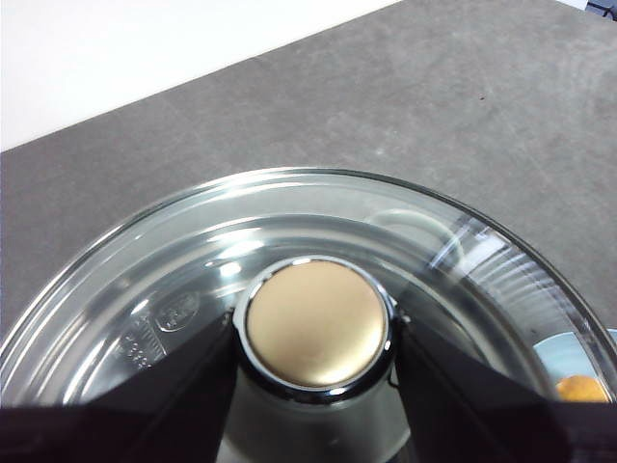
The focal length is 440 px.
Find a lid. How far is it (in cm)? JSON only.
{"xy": [176, 265], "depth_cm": 18.8}
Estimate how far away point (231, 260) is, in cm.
19.3
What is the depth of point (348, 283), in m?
0.116
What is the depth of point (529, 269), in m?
0.180
